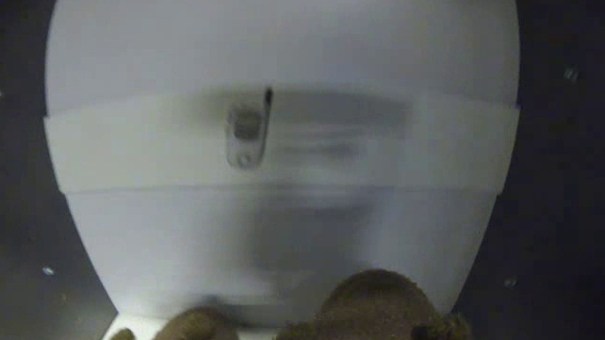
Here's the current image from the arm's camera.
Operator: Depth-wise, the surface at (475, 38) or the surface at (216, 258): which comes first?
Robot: The surface at (475, 38).
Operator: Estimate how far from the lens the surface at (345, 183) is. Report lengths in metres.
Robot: 0.205 m or so.
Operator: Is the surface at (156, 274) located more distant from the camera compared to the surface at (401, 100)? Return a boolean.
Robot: True
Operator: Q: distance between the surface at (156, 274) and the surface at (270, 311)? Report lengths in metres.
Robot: 0.115 m or so.
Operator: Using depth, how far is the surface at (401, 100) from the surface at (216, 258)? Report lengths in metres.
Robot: Best guess: 0.193 m.
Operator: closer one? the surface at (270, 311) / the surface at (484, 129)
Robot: Pretty sure it's the surface at (484, 129).
